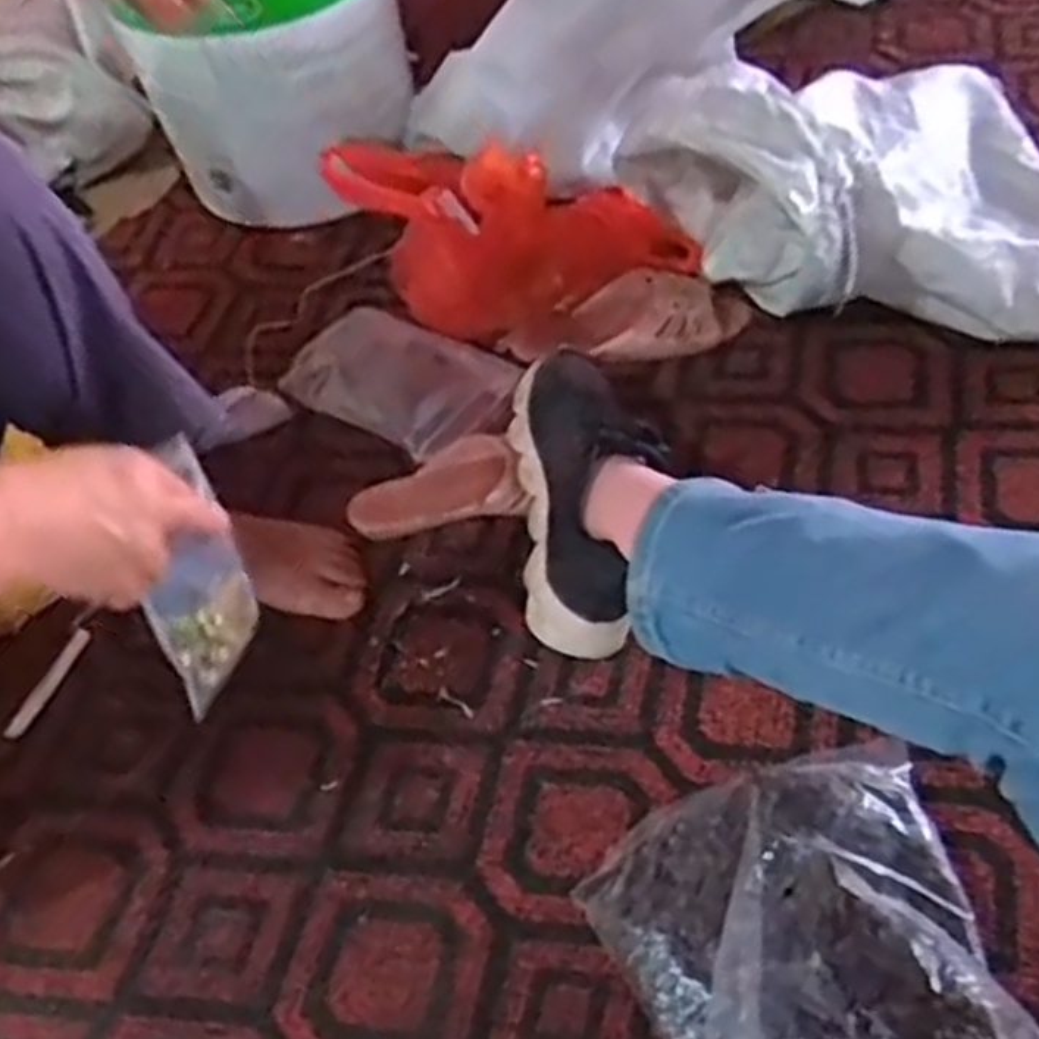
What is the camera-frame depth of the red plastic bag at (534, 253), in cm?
98.6
